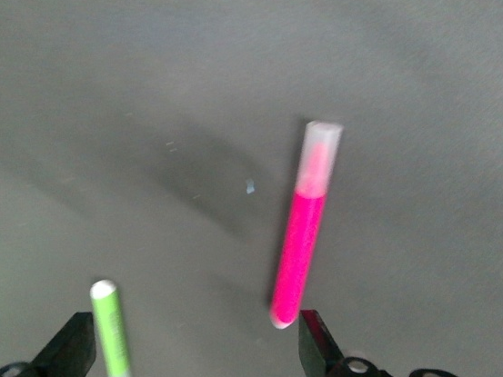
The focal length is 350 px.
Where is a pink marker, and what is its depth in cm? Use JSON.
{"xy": [323, 135], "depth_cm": 16.9}
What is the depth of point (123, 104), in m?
0.19
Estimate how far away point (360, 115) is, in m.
0.17
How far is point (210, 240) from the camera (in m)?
0.22
